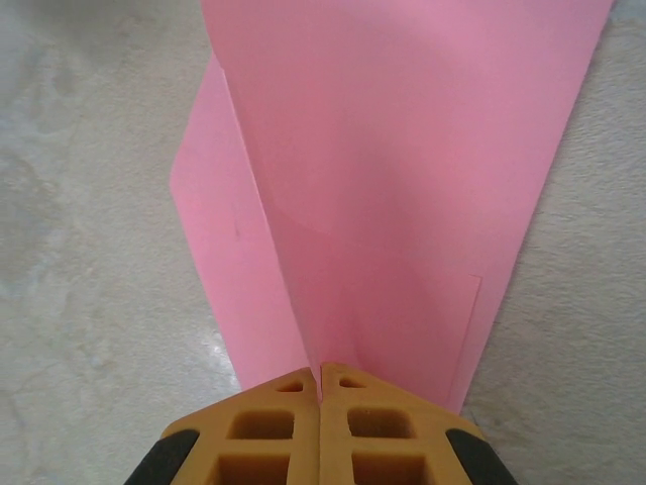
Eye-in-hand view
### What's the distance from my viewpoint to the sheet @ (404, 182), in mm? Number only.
95

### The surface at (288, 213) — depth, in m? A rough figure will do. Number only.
0.11

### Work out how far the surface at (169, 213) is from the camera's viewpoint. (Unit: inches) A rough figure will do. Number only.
5

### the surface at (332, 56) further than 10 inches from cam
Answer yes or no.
No

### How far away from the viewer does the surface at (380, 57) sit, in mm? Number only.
100

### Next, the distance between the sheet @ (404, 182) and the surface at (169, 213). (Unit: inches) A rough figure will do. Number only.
3

